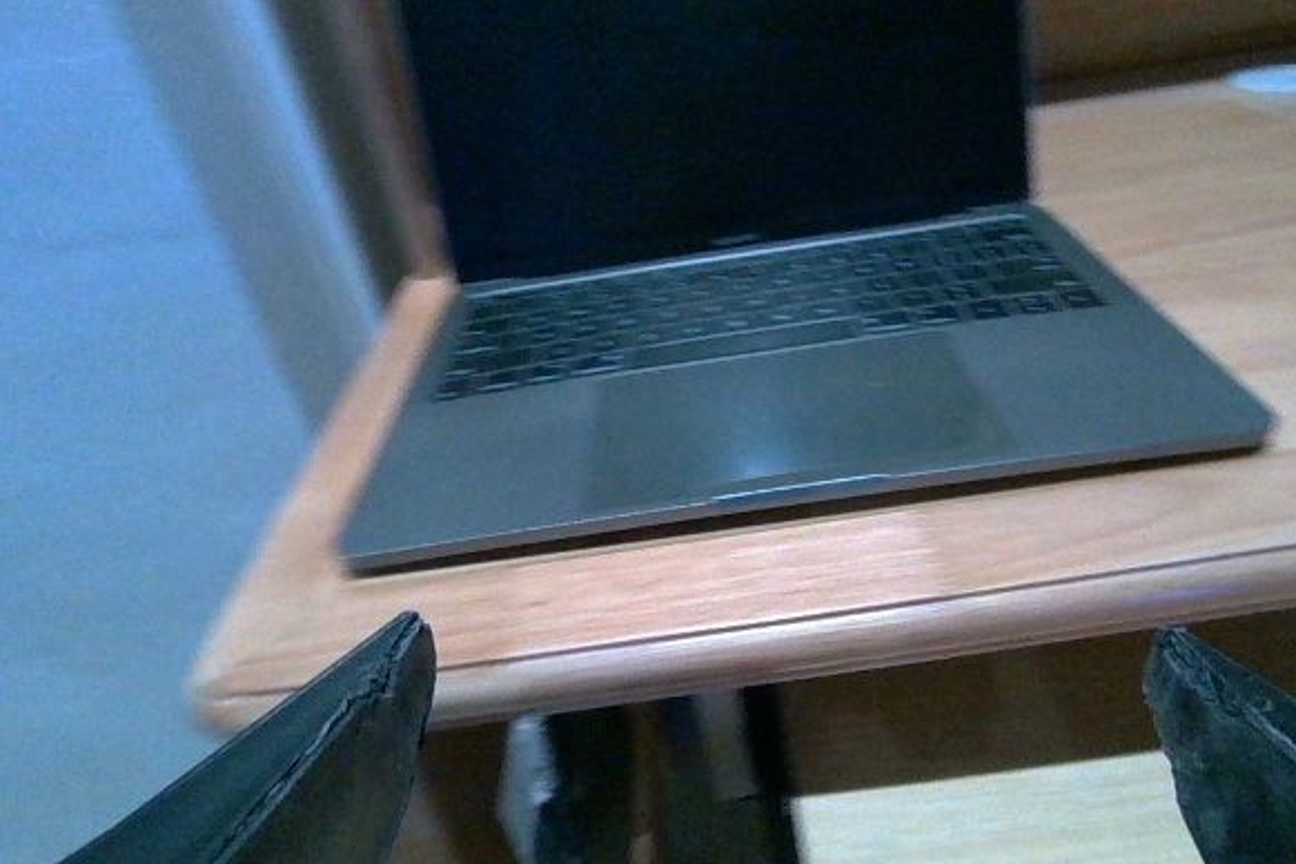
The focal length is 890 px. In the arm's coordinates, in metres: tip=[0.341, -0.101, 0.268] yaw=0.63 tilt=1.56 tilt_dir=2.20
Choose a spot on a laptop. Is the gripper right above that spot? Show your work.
Laptop: pixel (780, 366)
Going straight down, the gripper lands: below the image
Offset right in the image ≈ 0.010 m
Offset up in the image ≈ 0.241 m
Image right, in the arm's axes = (cos(yaw), sin(yaw)) = (cos(0.63), sin(0.63)) = (0.808, 0.589)
Image up, in the arm's axes = (-sin(yaw), cos(yaw)) = (-0.589, 0.808)
Move = offset right × image right + offset up × image up = 0.010 × (0.808, 0.589) + 0.241 × (-0.589, 0.808) = (-0.134, 0.201) m
Goal = tip + move = (0.341, -0.101) + (-0.134, 0.201) = (0.207, 0.100) m
Distance to move = √((-0.134)² + 0.201²) = 0.242 m
Lined up (within 0.02 m)? 0.242 ≥ 0.02, so no
